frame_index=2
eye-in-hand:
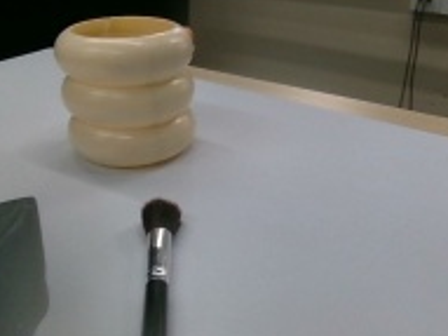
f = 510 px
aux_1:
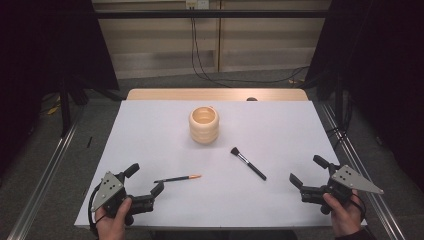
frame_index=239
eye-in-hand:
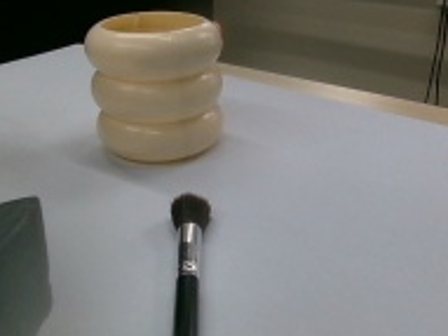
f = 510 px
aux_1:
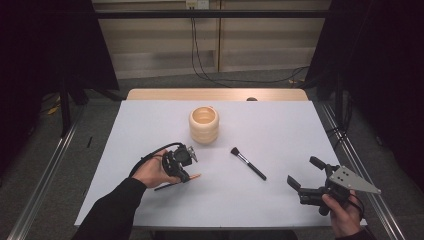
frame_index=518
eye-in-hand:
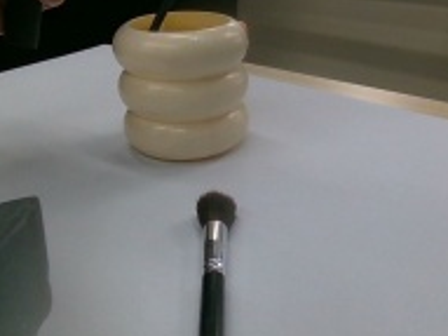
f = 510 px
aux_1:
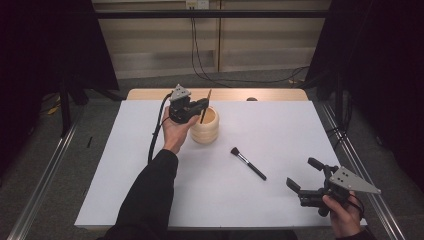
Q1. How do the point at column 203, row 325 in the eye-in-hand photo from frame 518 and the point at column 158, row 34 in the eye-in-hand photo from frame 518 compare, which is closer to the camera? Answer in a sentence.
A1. The point at column 203, row 325 in the eye-in-hand photo from frame 518 sits closer.

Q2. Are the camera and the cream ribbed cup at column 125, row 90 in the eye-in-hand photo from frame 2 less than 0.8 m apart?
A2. Yes

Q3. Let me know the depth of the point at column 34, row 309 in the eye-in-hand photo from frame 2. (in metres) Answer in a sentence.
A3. The depth is 0.085 m.

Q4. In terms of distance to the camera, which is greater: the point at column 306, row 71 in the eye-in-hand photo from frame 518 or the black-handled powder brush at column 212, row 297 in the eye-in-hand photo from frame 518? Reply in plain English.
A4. the point at column 306, row 71 in the eye-in-hand photo from frame 518

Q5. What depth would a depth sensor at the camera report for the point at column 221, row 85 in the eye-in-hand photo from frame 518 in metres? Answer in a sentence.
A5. The depth is 0.379 m.

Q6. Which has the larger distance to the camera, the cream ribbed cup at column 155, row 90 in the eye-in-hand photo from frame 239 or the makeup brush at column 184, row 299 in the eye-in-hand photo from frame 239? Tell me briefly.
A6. Farther: the cream ribbed cup

